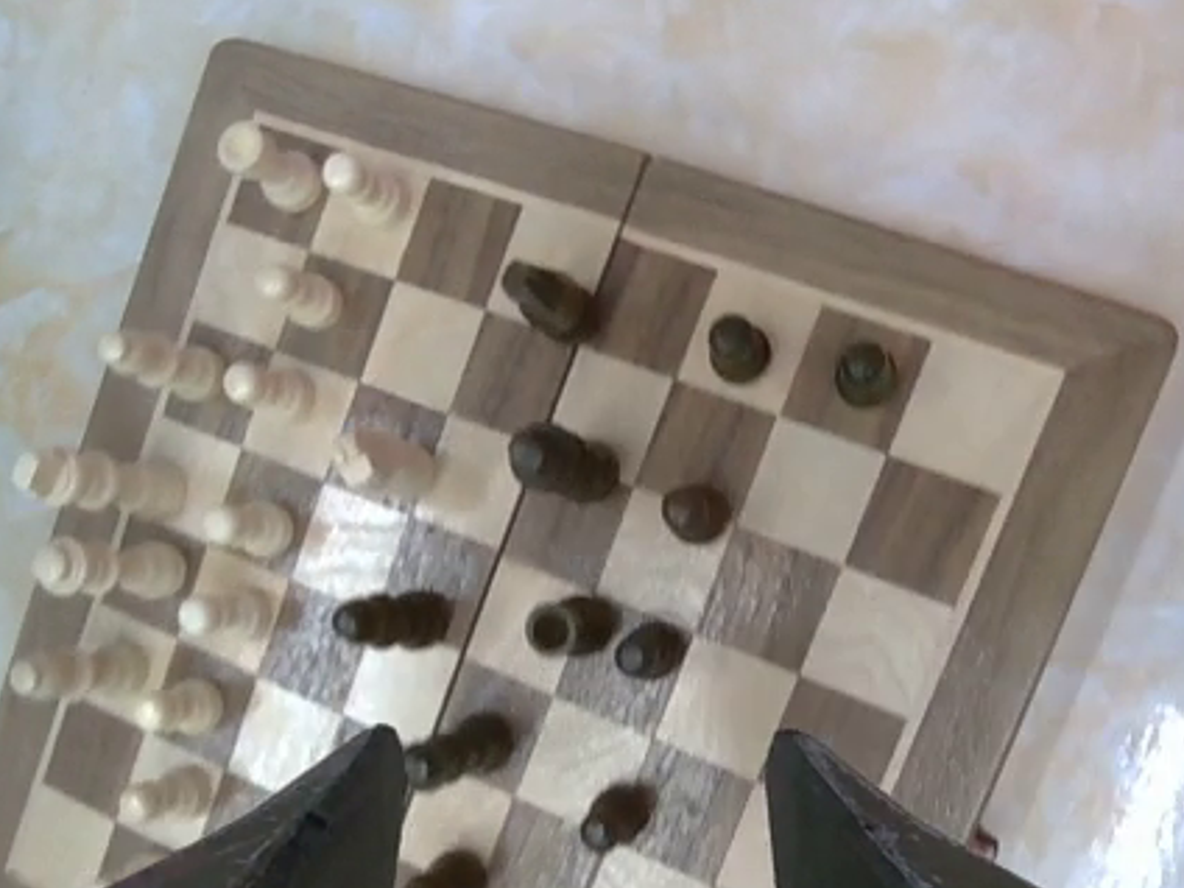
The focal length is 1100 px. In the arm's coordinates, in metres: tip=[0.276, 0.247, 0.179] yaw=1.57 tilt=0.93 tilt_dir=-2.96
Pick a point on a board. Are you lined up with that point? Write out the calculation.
Board: pixel (878, 272)
Where the gripper would land if it went straight down: (718, 706)
Error right in the picture ~ 0.041 m
Error up in the picture ~ 0.111 m
Picture right, in the arm's axes = (cos(yaw), sin(yaw)) = (cos(1.57), sin(1.57)) = (0.001, 1.000)
Picture up, in the arm's axes = (-sin(yaw), cos(yaw)) = (-1.000, 0.001)
Move = error right * picture right + error up * picture up = 0.041 * (0.001, 1.000) + 0.111 * (-1.000, 0.001) = (-0.111, 0.041) m
Goal = tip + move = (0.276, 0.247) + (-0.111, 0.041) = (0.165, 0.288) m
Length of the move = sqrt((-0.111)**2 + 0.041**2) = 0.118 m
Lined up (within 0.02 m)? 0.118 >= 0.02, so no
